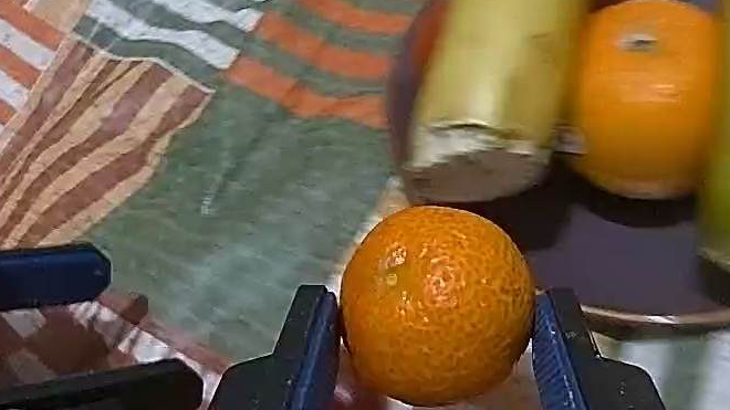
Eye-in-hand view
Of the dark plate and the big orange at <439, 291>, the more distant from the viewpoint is the dark plate.
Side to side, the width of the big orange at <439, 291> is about 1.3 inches.
